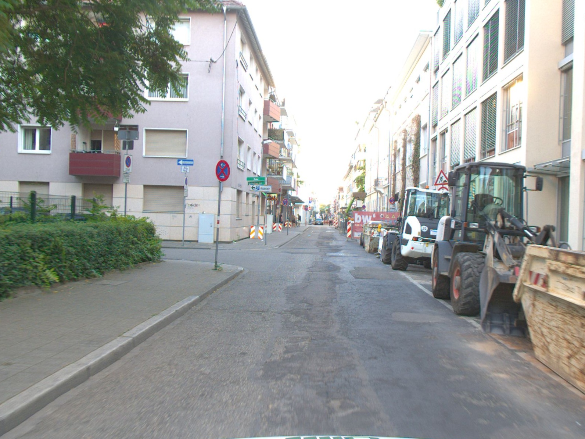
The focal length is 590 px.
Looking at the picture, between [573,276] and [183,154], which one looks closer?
[573,276]

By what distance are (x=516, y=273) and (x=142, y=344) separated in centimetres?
482

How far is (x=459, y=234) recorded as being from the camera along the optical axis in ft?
37.8

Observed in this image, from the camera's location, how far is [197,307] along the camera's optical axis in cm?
988

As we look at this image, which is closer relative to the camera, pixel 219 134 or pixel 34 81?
pixel 34 81

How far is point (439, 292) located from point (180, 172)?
21066 mm

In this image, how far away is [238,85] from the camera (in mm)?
32074

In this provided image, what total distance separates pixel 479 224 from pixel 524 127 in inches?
409

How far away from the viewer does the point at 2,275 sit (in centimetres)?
913

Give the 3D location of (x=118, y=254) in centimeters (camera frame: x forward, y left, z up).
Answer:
(1446, 423, -80)

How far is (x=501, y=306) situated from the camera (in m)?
8.41

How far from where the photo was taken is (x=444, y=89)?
34620 millimetres

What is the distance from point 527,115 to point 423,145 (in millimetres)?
22762

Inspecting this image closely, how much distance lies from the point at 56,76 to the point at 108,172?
15918 millimetres

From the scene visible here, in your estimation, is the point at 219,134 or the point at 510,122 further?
the point at 219,134

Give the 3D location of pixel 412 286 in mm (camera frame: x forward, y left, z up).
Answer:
(12839, -2614, -1387)

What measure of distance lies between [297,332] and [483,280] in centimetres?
298

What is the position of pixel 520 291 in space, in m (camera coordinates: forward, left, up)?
(7.40, -2.86, -0.86)

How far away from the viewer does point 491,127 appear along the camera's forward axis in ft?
80.5

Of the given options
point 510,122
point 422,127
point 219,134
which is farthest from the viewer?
point 422,127

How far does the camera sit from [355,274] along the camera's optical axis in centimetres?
1504

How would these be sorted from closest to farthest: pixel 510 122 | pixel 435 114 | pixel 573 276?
pixel 573 276
pixel 510 122
pixel 435 114

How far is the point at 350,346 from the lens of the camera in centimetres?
680
